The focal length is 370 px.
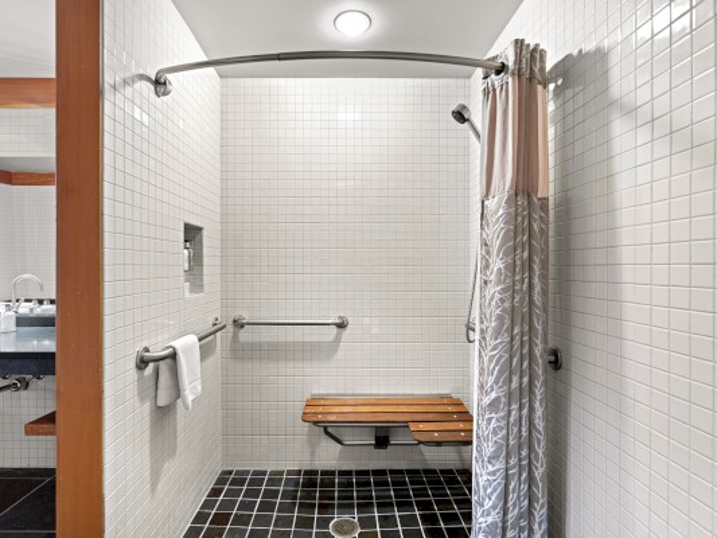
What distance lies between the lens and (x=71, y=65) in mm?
1100

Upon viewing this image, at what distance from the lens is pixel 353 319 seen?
2224 millimetres

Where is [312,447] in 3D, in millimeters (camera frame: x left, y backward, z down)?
(276, -2217, 1067)

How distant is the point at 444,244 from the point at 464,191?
34cm

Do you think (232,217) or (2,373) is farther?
(232,217)

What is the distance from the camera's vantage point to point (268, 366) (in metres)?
2.22

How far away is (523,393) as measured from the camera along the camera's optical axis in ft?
4.20

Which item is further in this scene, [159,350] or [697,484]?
[159,350]

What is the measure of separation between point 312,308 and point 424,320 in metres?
0.67

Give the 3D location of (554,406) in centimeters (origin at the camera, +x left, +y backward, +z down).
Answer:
(-74, -142, 52)

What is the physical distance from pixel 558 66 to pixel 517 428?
1301 millimetres

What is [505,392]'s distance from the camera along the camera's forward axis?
49.7 inches

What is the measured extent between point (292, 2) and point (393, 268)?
140 cm

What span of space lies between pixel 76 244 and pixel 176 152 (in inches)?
26.6

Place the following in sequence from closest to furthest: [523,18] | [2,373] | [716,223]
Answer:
[716,223] → [2,373] → [523,18]

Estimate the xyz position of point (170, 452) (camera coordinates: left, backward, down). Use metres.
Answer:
(0.81, -1.57, 0.79)

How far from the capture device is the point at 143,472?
1358 mm

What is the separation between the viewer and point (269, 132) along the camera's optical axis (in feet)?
7.20

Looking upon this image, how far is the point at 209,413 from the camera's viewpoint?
202cm

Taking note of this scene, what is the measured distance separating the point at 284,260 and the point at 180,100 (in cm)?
97

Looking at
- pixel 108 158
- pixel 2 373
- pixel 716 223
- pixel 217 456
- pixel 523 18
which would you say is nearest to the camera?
pixel 716 223

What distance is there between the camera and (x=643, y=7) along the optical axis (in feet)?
3.30
